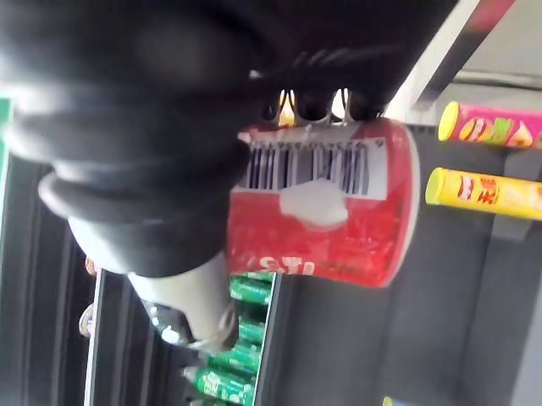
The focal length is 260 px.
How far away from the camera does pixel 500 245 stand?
54.9cm

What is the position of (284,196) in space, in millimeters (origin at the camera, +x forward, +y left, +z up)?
(88, -7, 6)

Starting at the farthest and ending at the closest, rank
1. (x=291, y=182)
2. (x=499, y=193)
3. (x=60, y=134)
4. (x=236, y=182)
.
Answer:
(x=499, y=193) > (x=291, y=182) > (x=236, y=182) > (x=60, y=134)

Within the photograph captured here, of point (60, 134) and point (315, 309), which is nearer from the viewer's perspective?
point (60, 134)

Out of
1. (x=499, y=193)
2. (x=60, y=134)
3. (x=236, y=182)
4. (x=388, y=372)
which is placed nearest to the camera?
(x=60, y=134)

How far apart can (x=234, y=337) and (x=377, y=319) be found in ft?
2.173

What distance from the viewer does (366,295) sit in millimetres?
643

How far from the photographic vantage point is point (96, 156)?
0.046m

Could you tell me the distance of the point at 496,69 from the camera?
51.1cm

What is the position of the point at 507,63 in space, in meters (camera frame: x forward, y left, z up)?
(0.492, -0.481, 0.297)

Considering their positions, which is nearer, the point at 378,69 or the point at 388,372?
the point at 378,69

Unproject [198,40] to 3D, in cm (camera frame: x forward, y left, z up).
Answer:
(4.2, 1.1, 2.8)

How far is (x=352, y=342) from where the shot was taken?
65.6cm

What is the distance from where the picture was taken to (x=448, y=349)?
60.3 cm

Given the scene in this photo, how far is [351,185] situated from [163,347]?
787 mm

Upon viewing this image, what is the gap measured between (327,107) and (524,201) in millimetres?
439

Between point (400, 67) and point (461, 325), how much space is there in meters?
0.740

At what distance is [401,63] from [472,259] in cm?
70.0

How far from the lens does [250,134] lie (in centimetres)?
9.5

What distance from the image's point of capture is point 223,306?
0.267ft

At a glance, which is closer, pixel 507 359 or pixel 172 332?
pixel 172 332

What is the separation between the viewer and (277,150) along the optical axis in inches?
3.54
